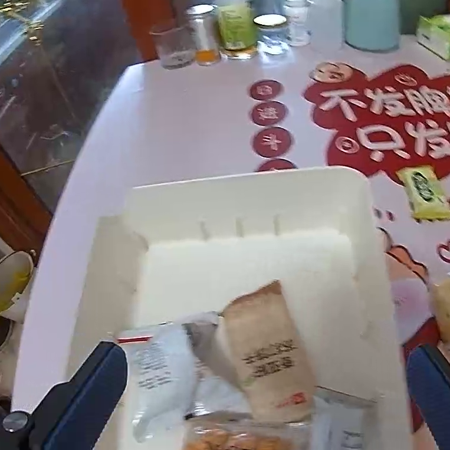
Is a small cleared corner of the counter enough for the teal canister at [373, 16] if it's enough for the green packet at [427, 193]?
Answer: no
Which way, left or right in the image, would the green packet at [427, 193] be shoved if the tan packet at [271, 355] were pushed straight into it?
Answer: right
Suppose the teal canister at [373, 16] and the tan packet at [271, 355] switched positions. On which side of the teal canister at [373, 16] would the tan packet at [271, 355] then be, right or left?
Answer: right
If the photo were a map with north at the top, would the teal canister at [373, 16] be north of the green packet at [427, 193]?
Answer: yes
